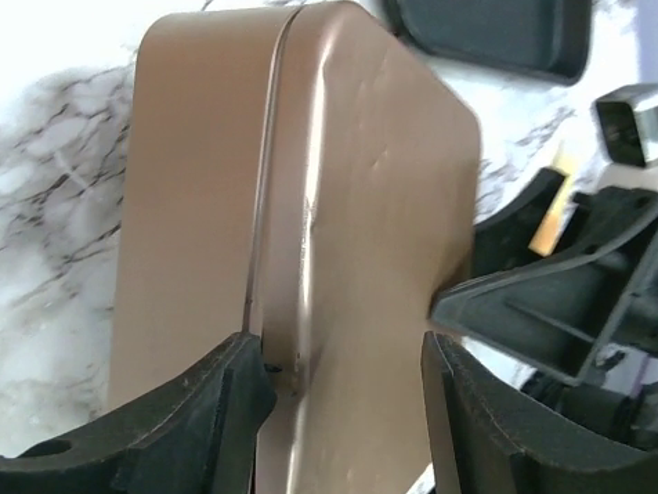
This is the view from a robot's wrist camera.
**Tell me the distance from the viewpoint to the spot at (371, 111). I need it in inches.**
Roughly 6.7 inches

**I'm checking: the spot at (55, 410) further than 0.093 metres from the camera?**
Yes

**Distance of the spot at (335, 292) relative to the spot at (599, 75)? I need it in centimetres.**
Roughly 46.7 centimetres

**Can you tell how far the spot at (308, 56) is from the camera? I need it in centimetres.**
Roughly 14.4 centimetres

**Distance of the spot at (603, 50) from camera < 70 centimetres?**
Yes

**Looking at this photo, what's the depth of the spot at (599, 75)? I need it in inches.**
Roughly 20.0 inches

